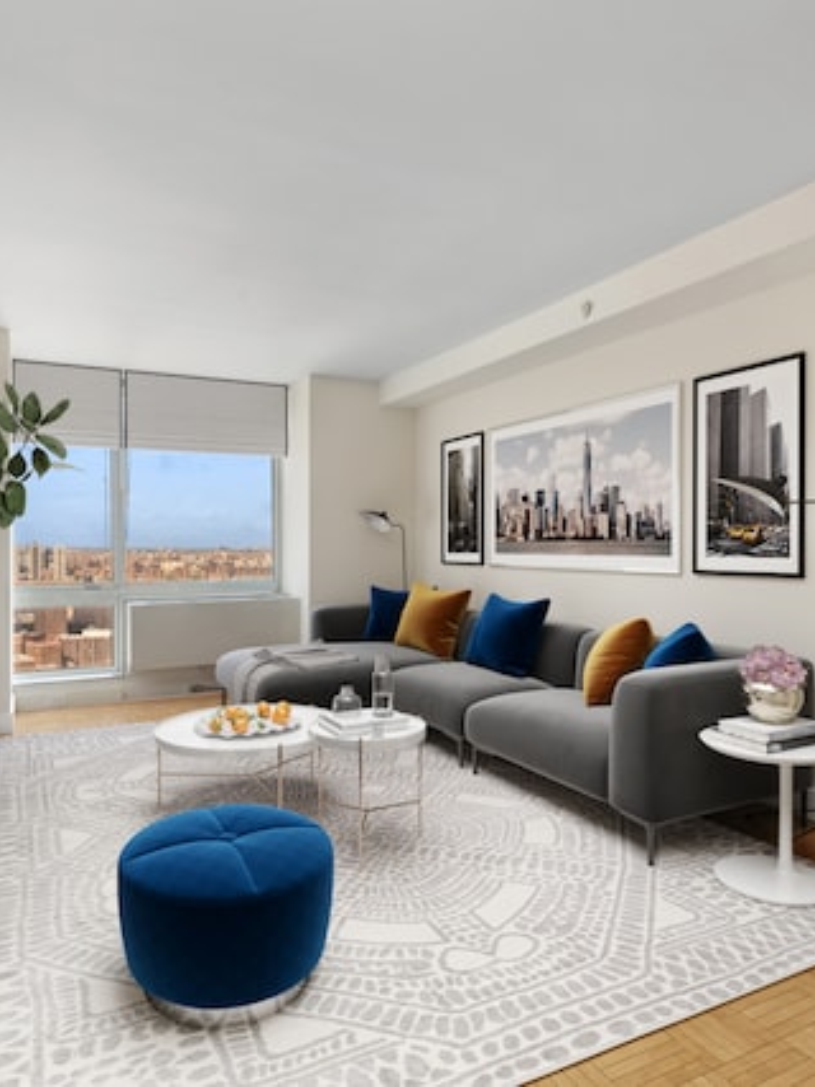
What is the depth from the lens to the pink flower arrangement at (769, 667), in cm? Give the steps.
Opposite edges: (740, 664), (807, 672)
True size parallel to the image plane ≈ 25.1 cm
Size in pixels = √((807 − 740)² + (672 − 664)²) = 67 px
Focal length ≈ 760 px
Depth = focal length × true size / size in pixels = 760 × 25.1 / 67 = 284.7 cm
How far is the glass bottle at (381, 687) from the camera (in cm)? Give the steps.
Opposite edges: (381, 657), (383, 718)
True size parallel to the image plane ≈ 27.9 cm
Size in pixels = √((383 − 381)² + (718 − 657)²) = 61 px
Depth = focal length × true size / size in pixels = 760 × 27.9 / 61 = 347.6 cm
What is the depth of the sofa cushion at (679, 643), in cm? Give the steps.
Opposite edges: (642, 664), (715, 653)
True size parallel to the image plane ≈ 32.4 cm
Size in pixels = √((715 − 642)² + (664 − 653)²) = 74 px
Depth = focal length × true size / size in pixels = 760 × 32.4 / 74 = 332.8 cm
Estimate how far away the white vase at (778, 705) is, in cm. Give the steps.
Opposite edges: (744, 693), (805, 700)
True size parallel to the image plane ≈ 22.2 cm
Size in pixels = √((805 − 744)² + (700 − 693)²) = 61 px
Depth = focal length × true size / size in pixels = 760 × 22.2 / 61 = 276.6 cm
